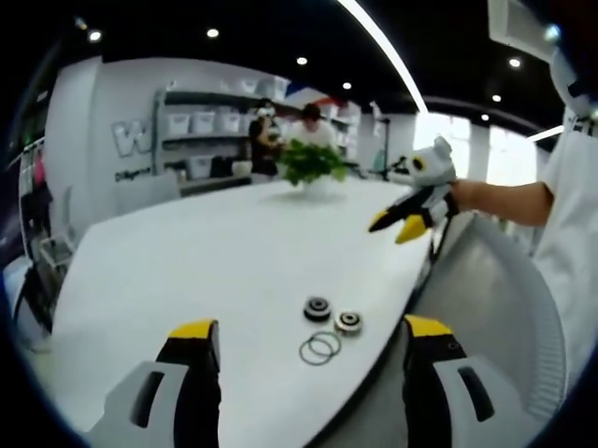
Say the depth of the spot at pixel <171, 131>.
Around 153.8 centimetres.
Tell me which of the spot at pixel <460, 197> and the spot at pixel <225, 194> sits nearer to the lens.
the spot at pixel <460, 197>
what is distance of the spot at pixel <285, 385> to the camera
I'd say 17.8 centimetres.
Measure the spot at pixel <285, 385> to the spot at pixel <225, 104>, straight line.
Looks like 294.5 centimetres.
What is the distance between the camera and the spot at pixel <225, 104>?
The depth is 216.6 centimetres.
